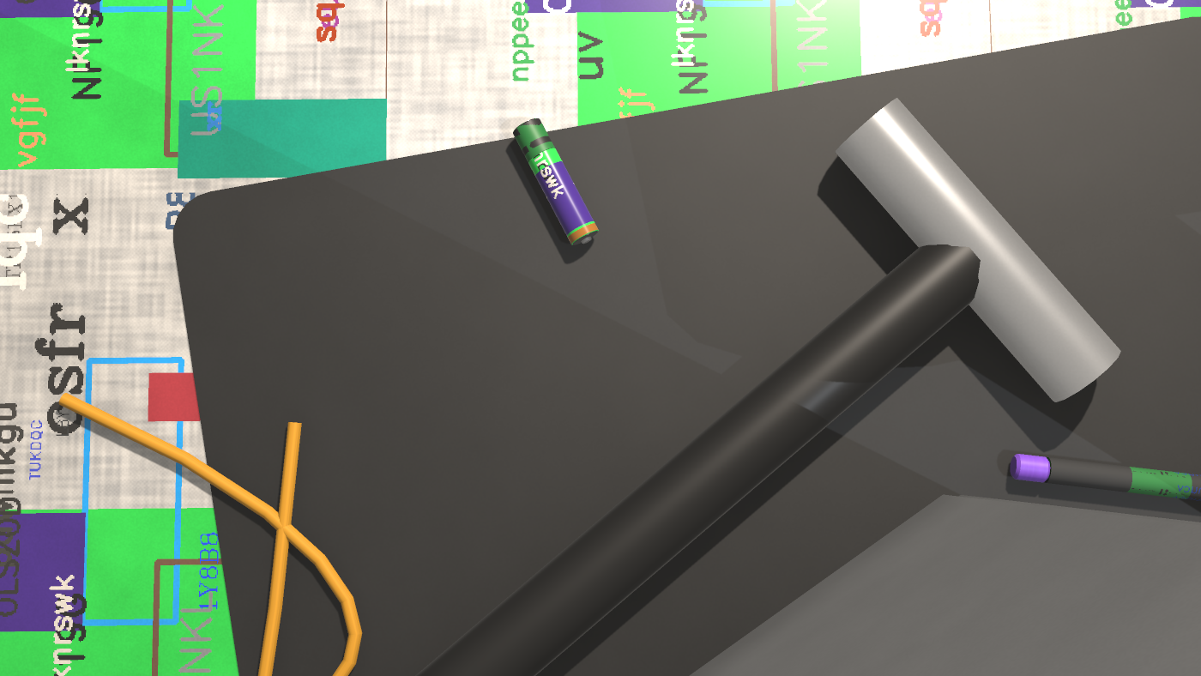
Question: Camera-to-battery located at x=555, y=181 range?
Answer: 41.9 centimeters.

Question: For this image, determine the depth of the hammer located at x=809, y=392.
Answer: 39.7 centimeters.

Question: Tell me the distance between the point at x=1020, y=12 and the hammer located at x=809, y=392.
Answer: 15.8 centimeters.

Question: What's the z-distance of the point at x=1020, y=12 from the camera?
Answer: 43.6 centimeters.

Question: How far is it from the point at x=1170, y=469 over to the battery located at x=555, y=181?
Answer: 22.9 centimeters.

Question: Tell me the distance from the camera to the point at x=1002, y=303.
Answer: 40.2 centimeters.

